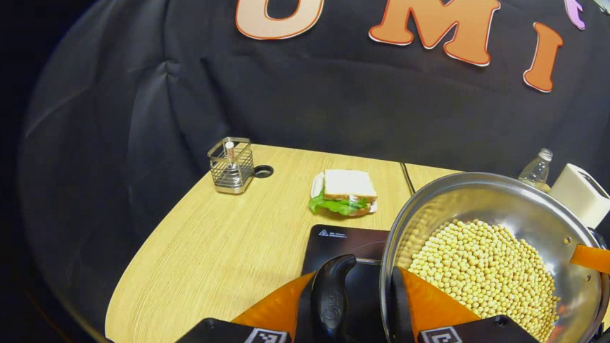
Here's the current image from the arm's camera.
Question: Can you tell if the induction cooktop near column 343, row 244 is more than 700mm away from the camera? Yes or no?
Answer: no

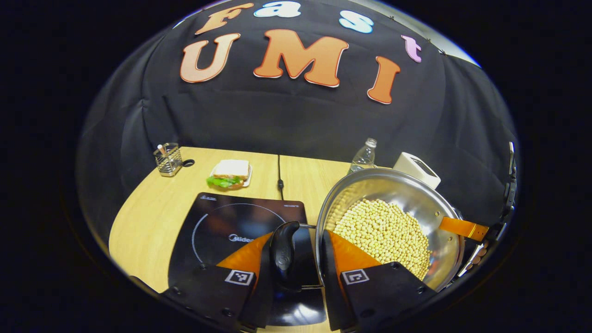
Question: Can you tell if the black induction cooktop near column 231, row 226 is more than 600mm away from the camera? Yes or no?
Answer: no

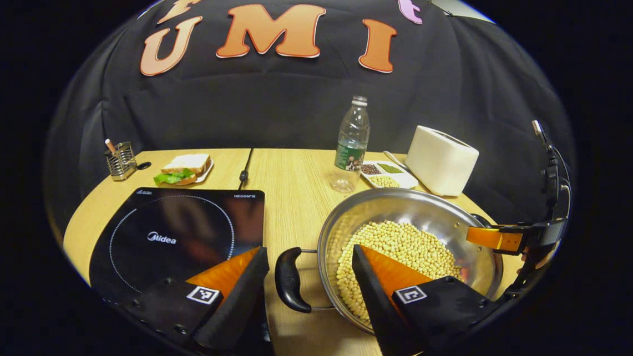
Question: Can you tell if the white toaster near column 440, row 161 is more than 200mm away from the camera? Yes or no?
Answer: yes

